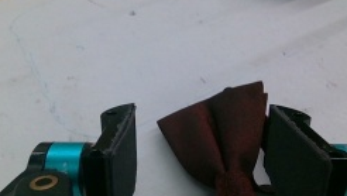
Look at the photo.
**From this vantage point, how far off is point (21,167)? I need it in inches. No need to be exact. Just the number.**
6

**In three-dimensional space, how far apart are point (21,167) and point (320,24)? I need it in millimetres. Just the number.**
234

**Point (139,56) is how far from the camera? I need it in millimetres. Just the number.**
220

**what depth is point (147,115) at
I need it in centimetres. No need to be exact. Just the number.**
18

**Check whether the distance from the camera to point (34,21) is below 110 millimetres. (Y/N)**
N.

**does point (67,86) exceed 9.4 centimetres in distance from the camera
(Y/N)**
Y.

